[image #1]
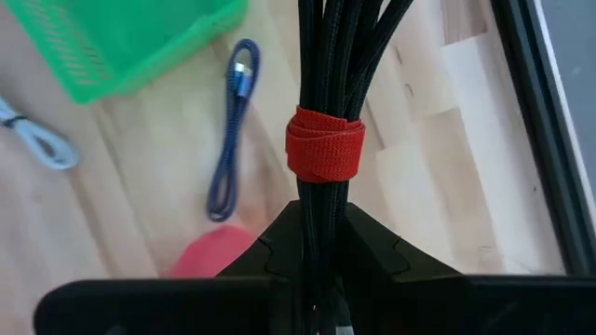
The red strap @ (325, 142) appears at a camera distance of 8.0 centimetres.
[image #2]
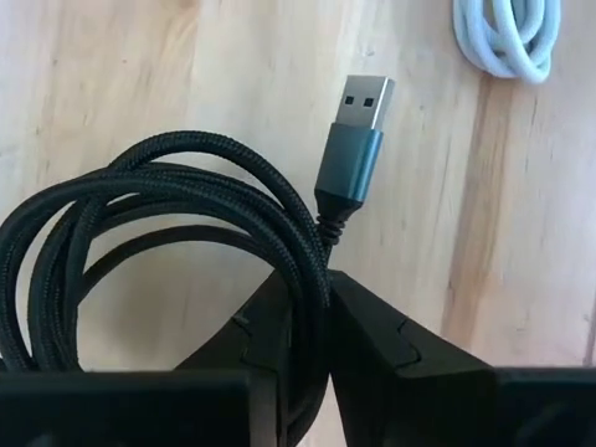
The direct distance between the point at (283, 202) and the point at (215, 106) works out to 5.1 centimetres.
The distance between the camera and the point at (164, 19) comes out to 12.5 centimetres.
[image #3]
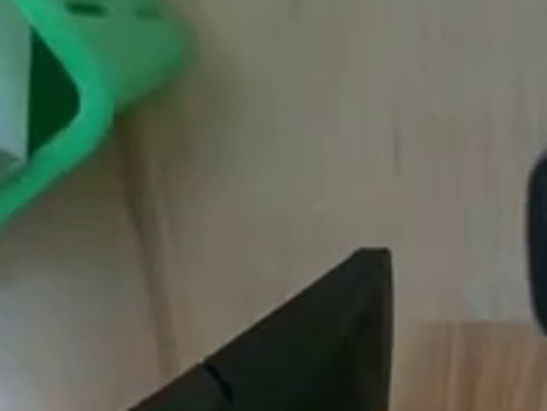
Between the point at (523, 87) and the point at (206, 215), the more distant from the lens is the point at (206, 215).
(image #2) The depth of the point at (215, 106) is 12.6 centimetres.
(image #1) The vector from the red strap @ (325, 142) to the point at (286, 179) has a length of 19.5 centimetres.
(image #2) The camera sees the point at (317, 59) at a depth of 12.5 centimetres.
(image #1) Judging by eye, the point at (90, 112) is 26.5 centimetres from the camera.
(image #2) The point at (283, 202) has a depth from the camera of 9.4 centimetres.
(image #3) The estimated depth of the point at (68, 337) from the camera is 26.2 centimetres.
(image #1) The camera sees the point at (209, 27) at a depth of 21.5 centimetres.
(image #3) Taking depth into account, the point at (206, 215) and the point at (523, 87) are 8.8 centimetres apart.
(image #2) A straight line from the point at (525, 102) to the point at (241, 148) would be 8.8 centimetres long.
